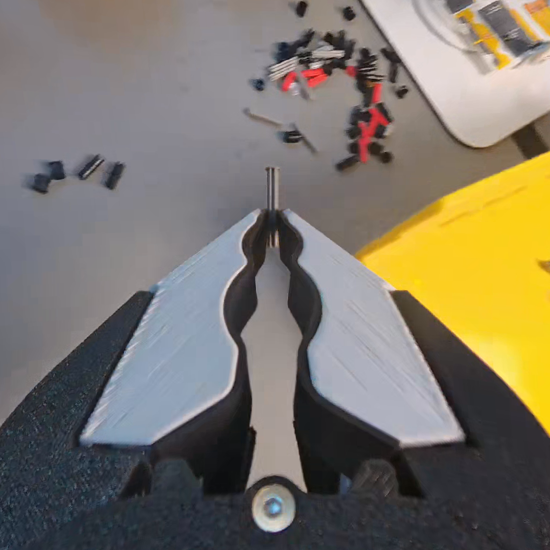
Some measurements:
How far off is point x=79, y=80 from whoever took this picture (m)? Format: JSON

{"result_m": 0.227}

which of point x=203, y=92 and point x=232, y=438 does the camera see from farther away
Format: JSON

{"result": "point x=203, y=92"}

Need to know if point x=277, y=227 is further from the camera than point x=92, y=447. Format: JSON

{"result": true}

